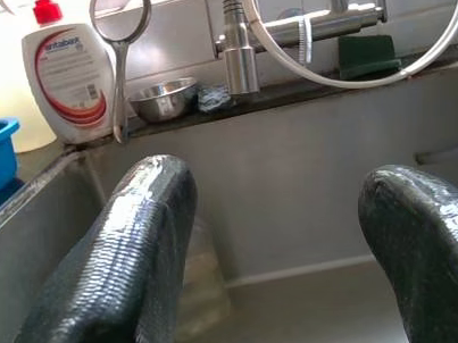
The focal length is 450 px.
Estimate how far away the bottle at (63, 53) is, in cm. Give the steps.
Actual size ≈ 8.7 cm
Edge pixels: (25, 66), (101, 41)
Size in pixels = sqrt((101 - 25)^2 + (66 - 41)^2) = 80 px
Depth = focal length * actual size / size in pixels = 450 * 8.7 / 80 = 48.9 cm
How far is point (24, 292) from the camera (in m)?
0.371
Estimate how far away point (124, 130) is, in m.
0.521
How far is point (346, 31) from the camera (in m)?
0.491
